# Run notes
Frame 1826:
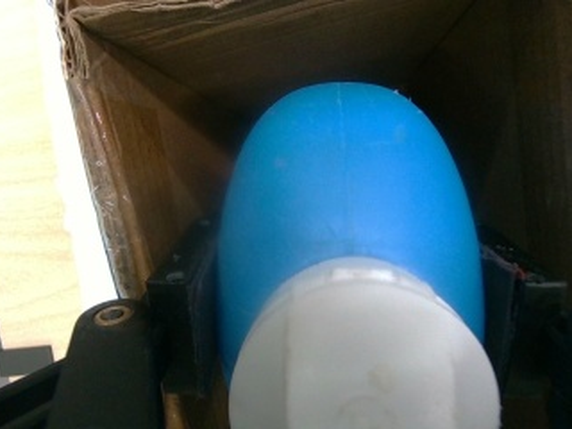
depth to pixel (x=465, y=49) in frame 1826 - 0.12 m
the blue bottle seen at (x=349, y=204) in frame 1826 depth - 0.07 m
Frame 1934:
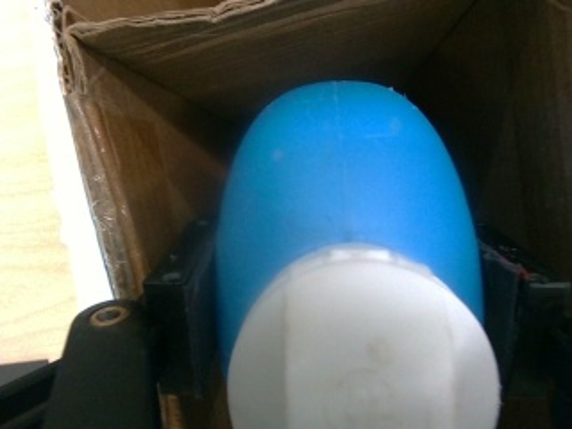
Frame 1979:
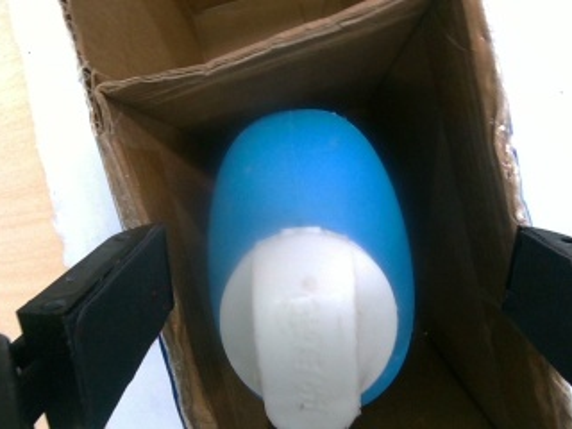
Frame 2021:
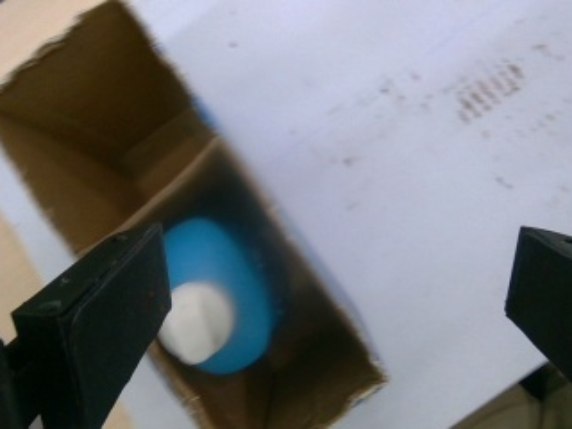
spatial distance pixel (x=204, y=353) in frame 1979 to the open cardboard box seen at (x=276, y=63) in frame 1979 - 0.09 m
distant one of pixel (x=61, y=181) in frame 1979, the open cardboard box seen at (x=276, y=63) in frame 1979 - pixel (x=61, y=181) in frame 1979
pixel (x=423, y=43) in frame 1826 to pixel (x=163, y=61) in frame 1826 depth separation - 0.03 m
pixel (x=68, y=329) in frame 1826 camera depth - 0.29 m
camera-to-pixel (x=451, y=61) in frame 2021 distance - 0.36 m
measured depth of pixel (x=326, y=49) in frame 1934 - 0.09 m
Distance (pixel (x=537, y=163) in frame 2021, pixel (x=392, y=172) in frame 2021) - 0.14 m
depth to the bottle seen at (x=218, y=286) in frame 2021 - 0.18 m
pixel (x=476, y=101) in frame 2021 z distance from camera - 0.36 m
